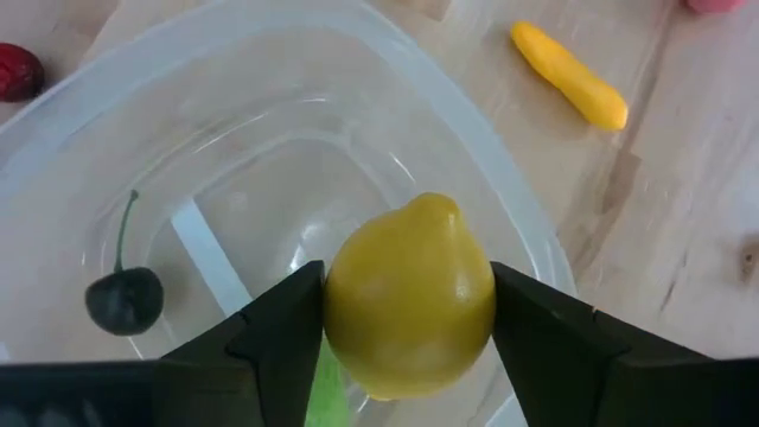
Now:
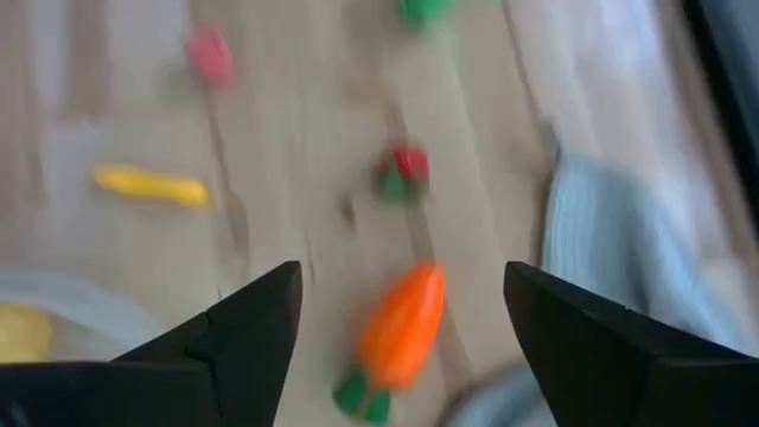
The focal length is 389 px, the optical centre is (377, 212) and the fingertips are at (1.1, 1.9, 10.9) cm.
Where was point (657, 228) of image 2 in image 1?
out of view
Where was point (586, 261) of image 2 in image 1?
out of view
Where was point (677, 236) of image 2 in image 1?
out of view
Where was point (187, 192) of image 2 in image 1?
[610, 107]
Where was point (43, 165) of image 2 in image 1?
out of view
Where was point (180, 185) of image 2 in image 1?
[605, 92]
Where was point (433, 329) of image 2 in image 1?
out of view
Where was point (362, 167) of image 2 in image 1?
out of view
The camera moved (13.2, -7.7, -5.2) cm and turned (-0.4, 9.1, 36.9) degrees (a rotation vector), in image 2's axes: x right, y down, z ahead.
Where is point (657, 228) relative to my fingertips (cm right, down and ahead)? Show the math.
Match in image 1: out of view, so can't triangulate
Estimated depth ≈ 24.0 cm
Right of the camera ≈ 17.5 cm
Down from the camera ≈ 1.0 cm
Offset = (right, down, depth) - fingertips = (17.5, 1.0, 24.0) - (1.1, 1.9, 10.9) = (16.4, -0.9, 13.1) cm
Between the fingers? no
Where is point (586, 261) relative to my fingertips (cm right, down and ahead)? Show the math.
Match in image 1: out of view, so can't triangulate
Estimated depth ≈ 25.1 cm
Right of the camera = (x - centre x) * depth / focal length = (586 - 377) * 25.1 / 389 = 13.5 cm
Down from the camera = (y - centre y) * depth / focal length = (261 - 212) * 25.1 / 389 = 3.2 cm
Offset = (right, down, depth) - fingertips = (13.5, 3.2, 25.1) - (1.1, 1.9, 10.9) = (12.4, 1.3, 14.2) cm
Between the fingers? no
